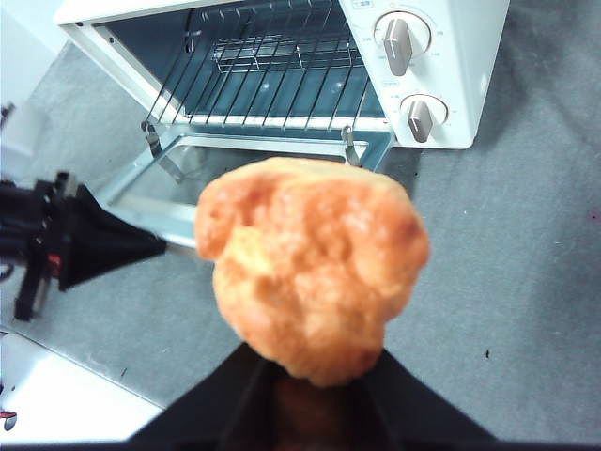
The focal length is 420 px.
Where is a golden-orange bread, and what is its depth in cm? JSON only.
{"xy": [317, 246], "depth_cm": 8.1}
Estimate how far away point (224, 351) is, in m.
0.400
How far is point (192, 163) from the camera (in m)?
0.492
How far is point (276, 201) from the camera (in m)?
0.085
